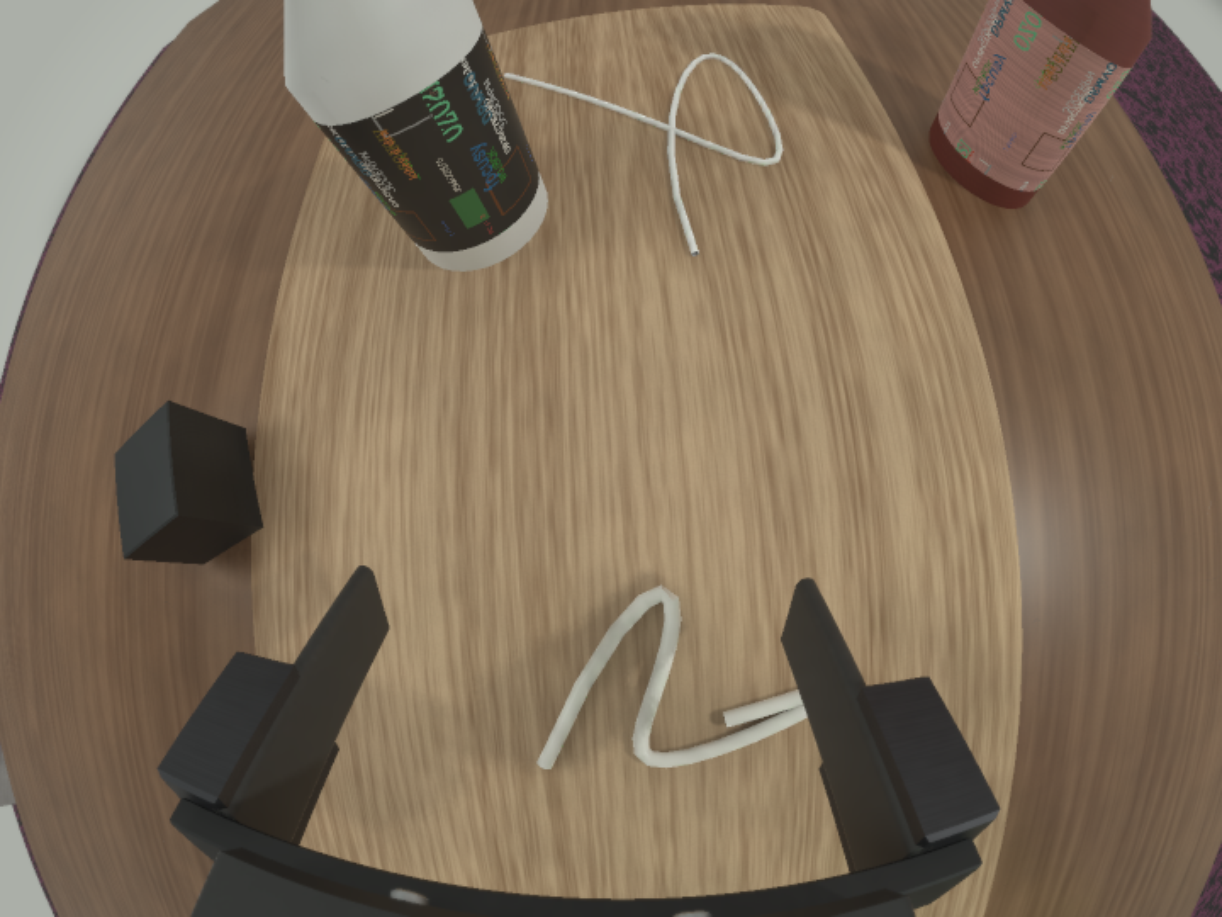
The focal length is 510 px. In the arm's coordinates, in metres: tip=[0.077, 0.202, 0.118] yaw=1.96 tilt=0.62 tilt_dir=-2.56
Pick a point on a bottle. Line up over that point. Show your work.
Bottle: at (420, 121)
Going straight down, the gripper lands at: (606, 599)
Offset right in the image: about -0.045 m
Offset up in the image: about 0.127 m
Image right, in the arm's axes = (cos(yaw), sin(yaw)) = (cos(1.96), sin(1.96)) = (-0.379, 0.925)
Image up, in the arm's axes = (-sin(yaw), cos(yaw)) = (-0.925, -0.379)
Move = offset right * image right + offset up * image up = -0.045 * (-0.379, 0.925) + 0.127 * (-0.925, -0.379) = (-0.100, -0.090) m
Target = tip + move = (0.077, 0.202) + (-0.100, -0.090) = (-0.023, 0.112) m
Distance to move = sqrt((-0.100)^2 + (-0.090)^2) = 0.135 m
Lined up already (within 0.02 m)? 0.135 >= 0.02, so no
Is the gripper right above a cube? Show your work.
Cube: at (185, 488)
Going straight down, the gripper lands at: (606, 599)
Offset right in the image: about -0.154 m
Offset up in the image: about 0.028 m
Image right, in the arm's axes = (cos(yaw), sin(yaw)) = (cos(1.96), sin(1.96)) = (-0.379, 0.925)
Image up, in the arm's axes = (-sin(yaw), cos(yaw)) = (-0.925, -0.379)
Move = offset right * image right + offset up * image up = -0.154 * (-0.379, 0.925) + 0.028 * (-0.925, -0.379) = (0.032, -0.153) m
Target = tip + move = (0.077, 0.202) + (0.032, -0.153) = (0.109, 0.049) m
Distance to move = sqrt(0.032^2 + (-0.153)^2) = 0.156 m
Lined up (within 0.02 m)? 0.156 >= 0.02, so no
